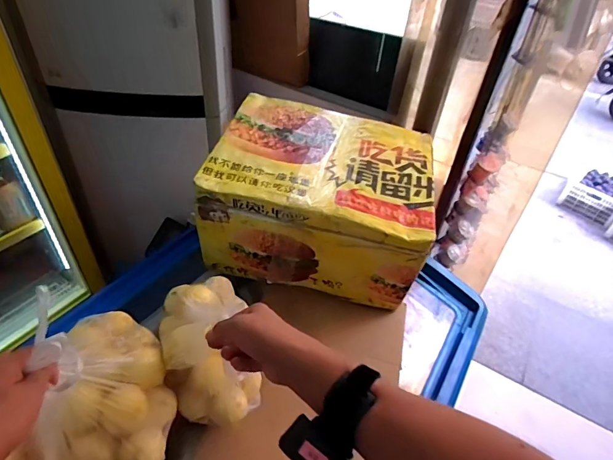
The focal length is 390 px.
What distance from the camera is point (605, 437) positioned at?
134.8cm

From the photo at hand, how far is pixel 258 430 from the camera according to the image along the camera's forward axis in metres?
0.616

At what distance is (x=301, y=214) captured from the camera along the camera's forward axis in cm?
67.2

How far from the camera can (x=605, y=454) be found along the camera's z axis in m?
1.305

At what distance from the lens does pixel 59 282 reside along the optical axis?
126.3cm

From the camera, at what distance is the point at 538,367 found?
154.7cm

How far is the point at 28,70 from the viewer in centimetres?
96.4

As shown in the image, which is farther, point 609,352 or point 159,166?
point 609,352

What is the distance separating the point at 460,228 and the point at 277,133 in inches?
27.25

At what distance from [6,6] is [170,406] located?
0.947 meters

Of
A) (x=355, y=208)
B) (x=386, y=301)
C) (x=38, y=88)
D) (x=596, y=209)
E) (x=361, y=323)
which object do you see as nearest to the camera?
(x=355, y=208)

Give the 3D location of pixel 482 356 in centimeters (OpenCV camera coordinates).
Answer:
(71.5, 51.6, 158.0)

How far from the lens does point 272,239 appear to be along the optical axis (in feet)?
2.345

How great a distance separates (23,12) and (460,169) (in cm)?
115.4

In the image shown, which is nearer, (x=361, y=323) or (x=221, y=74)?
(x=361, y=323)

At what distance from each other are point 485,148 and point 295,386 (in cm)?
95.8

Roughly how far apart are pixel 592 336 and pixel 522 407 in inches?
21.33

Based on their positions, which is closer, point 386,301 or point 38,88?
point 386,301

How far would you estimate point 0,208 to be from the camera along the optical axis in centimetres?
102.8

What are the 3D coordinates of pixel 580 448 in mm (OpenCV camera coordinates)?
(926, 738, 1318)

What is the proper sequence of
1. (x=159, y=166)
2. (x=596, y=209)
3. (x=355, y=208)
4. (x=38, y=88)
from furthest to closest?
(x=596, y=209) → (x=159, y=166) → (x=38, y=88) → (x=355, y=208)

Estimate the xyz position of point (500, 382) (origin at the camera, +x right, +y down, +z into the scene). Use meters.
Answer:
(0.750, 0.591, 1.504)

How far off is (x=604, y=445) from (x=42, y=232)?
194.9 centimetres
